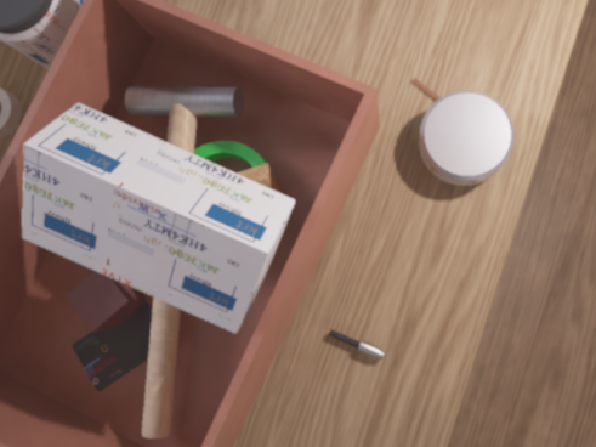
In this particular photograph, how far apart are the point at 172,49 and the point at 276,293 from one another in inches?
11.95

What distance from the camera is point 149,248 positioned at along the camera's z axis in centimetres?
44.0

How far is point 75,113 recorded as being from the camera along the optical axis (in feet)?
1.480

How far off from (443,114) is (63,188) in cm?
32.7

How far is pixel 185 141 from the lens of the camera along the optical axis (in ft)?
1.841

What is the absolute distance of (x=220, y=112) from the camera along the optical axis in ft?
1.814

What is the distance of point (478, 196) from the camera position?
57.0 cm

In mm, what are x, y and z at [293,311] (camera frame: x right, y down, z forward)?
(-4, 82, 570)

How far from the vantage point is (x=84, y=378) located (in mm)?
608

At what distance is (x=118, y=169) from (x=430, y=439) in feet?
1.192

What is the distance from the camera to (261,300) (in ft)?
1.931

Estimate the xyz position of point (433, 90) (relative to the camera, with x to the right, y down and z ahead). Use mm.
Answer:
(134, -131, 585)

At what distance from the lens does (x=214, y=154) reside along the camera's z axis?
0.588 meters

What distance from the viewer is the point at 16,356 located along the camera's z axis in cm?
62.0

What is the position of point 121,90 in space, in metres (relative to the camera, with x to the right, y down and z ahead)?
(-0.178, -0.135, 0.619)
